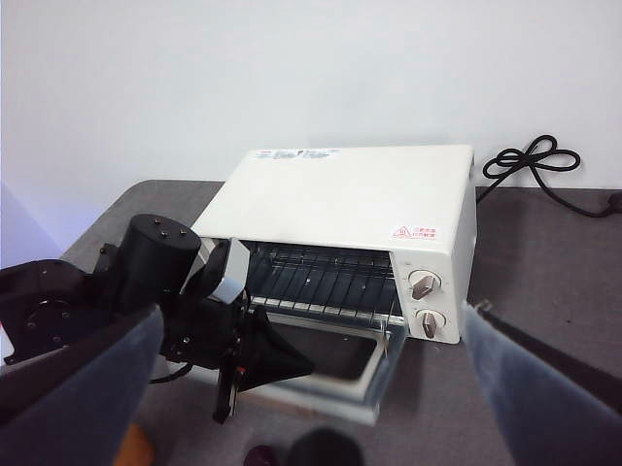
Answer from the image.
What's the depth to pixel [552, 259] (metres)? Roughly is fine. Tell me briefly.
The depth of pixel [552, 259] is 0.67 metres.

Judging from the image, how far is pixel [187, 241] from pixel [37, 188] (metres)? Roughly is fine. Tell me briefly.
The Euclidean distance from pixel [187, 241] to pixel [37, 188] measures 1.30 metres.

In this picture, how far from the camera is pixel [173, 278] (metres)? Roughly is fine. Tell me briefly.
Looking through the camera, pixel [173, 278] is about 0.35 metres away.

